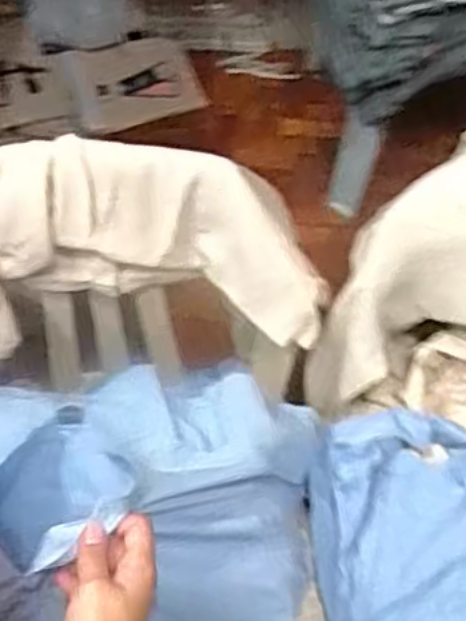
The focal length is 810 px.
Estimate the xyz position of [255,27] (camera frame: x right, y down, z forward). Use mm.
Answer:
(54, -668, 1879)

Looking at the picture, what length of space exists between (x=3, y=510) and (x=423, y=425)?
1.369 feet

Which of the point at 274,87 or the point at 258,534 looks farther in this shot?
the point at 274,87

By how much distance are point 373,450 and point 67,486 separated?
305mm

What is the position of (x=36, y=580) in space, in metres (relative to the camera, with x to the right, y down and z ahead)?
(-0.135, 0.185, 0.578)

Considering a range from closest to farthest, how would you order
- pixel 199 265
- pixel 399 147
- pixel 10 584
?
pixel 10 584 < pixel 199 265 < pixel 399 147

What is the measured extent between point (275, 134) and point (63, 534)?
1.379m

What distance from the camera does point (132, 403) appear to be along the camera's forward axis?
0.816 meters

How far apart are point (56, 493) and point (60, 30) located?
138.3 centimetres

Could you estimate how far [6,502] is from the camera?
2.444ft

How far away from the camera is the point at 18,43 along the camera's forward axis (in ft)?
5.978

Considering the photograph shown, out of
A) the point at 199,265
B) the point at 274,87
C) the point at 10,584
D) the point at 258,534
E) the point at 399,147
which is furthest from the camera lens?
the point at 274,87

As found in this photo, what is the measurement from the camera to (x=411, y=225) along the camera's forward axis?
29.40 inches

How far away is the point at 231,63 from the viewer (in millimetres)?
1910

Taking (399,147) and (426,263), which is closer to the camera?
(426,263)

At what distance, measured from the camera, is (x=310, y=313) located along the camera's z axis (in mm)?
807

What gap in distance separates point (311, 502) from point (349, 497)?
42 millimetres

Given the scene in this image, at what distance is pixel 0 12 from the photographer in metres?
1.828

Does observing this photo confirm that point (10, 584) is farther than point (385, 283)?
No

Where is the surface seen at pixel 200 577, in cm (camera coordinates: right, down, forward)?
(-2.5, 20.8, 65.4)

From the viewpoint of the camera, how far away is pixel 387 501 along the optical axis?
0.848 meters

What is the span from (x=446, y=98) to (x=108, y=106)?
774 millimetres

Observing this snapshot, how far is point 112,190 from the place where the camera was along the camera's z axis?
2.482 ft
